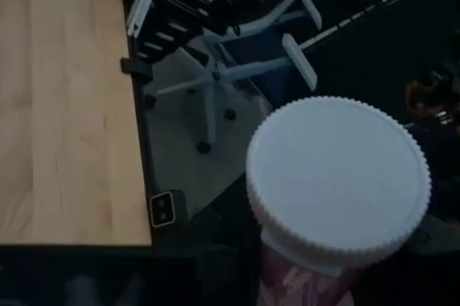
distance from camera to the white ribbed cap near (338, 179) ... 7.4 centimetres.
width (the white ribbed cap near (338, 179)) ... 4.0 centimetres.
